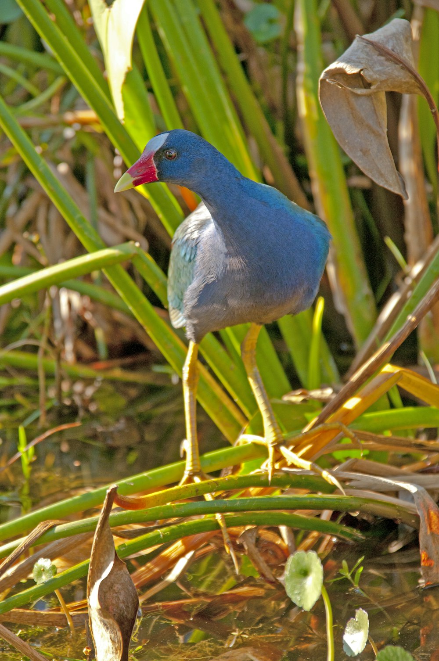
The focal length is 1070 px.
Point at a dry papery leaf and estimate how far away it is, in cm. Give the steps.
Pixel: (368, 98)
Edges: (364, 172), (377, 30)
Apparent span = sqrt((377 - 364)^2 + (172 - 30)^2) = 143 px
Actual span ≈ 8.8 cm
Depth = focal length * actual span / apparent span = 1070 * 8.8 / 143 = 65.8 cm
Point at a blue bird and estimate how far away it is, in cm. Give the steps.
Pixel: (231, 261)
Edges: (207, 142), (270, 478)
Apparent span = sqrt((270 - 207)^2 + (478 - 142)^2) = 342 px
Actual span ≈ 21.7 cm
Depth = focal length * actual span / apparent span = 1070 * 21.7 / 342 = 67.9 cm
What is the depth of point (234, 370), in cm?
82.4
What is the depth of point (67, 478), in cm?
88.0
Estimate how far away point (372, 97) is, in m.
0.67
